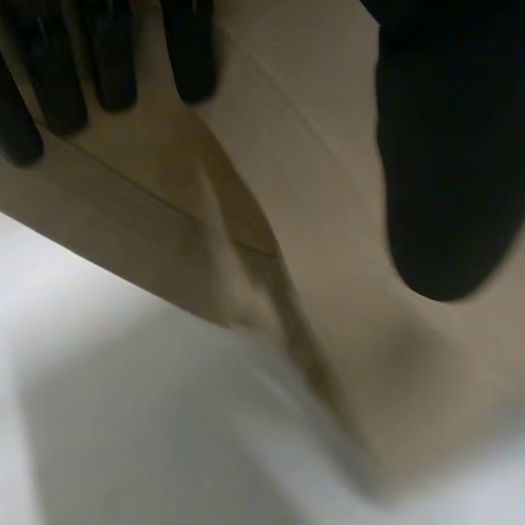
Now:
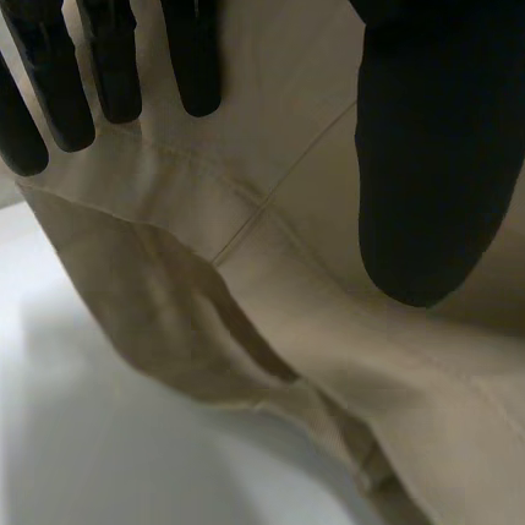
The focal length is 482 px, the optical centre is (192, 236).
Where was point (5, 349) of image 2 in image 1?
[1, 334]
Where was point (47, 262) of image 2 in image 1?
[35, 253]
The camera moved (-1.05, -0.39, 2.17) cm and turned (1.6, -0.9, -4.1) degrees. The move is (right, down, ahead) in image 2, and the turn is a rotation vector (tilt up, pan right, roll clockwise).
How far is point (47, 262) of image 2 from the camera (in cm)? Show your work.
Match in image 1: (35, 253)
Lens distortion: small
With the camera's turn undone = (35, 253) rotated by (-1.6, 0.9, 4.1) degrees = (42, 255)
Disparity in y = 255 - 262 = -7 px, too small to triangulate
Depth by eye ≈ 36.2 cm
